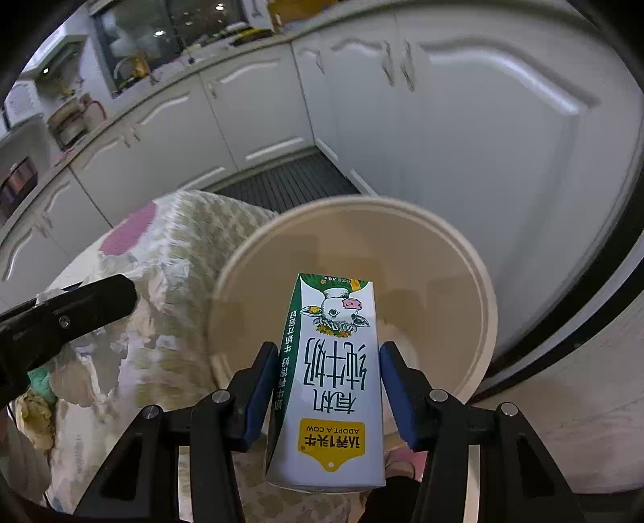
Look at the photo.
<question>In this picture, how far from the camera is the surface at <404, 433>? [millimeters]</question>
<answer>73 mm</answer>
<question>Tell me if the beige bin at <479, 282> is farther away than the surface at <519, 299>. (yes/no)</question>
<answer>no</answer>
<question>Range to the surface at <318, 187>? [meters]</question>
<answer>1.089 m</answer>
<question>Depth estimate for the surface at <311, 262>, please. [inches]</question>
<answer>13.1 in</answer>
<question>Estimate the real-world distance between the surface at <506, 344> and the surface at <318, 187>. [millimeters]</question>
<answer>986 mm</answer>
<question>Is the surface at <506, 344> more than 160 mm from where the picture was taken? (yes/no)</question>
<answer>yes</answer>
